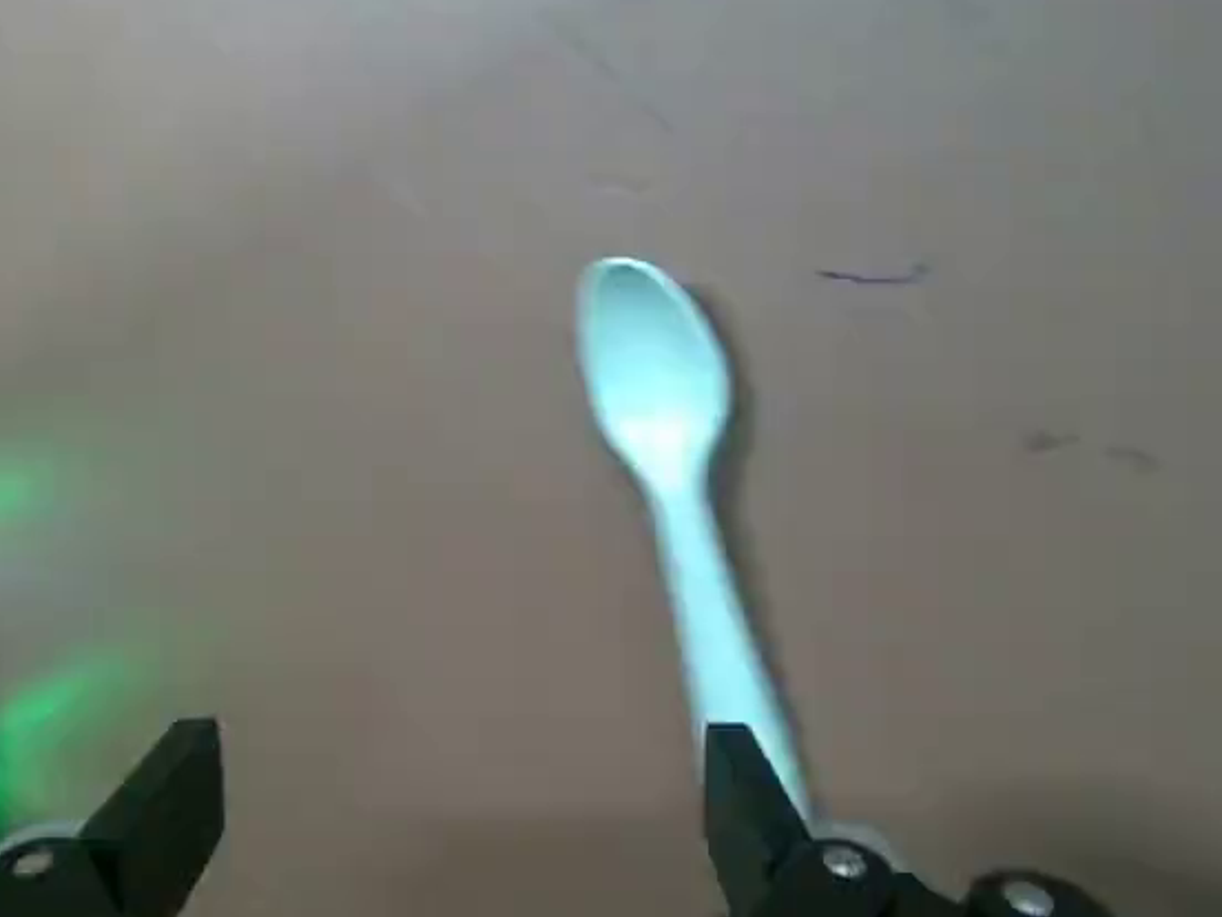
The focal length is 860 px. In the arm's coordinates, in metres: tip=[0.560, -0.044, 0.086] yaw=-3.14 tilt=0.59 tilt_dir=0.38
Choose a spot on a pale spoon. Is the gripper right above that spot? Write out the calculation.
Pale spoon: pixel (667, 452)
Spot straight below the gripper: (658, 552)
Offset right in the picture ~ 0.004 m
Offset up in the picture ~ 0.031 m
Picture right, in the arm's axes = (cos(yaw), sin(yaw)) = (cos(-3.14), sin(-3.14)) = (-1.000, -0.002)
Picture up, in the arm's axes = (-sin(yaw), cos(yaw)) = (0.002, -1.000)
Move = offset right * picture right + offset up * picture up = 0.004 * (-1.000, -0.002) + 0.031 * (0.002, -1.000) = (-0.004, -0.031) m
Target = tip + move = (0.560, -0.044) + (-0.004, -0.031) = (0.556, -0.075) m
Length of the move = sqrt((-0.004)**2 + (-0.031)**2) = 0.031 m
Lined up (within 0.02 m)? 0.031 >= 0.02, so no
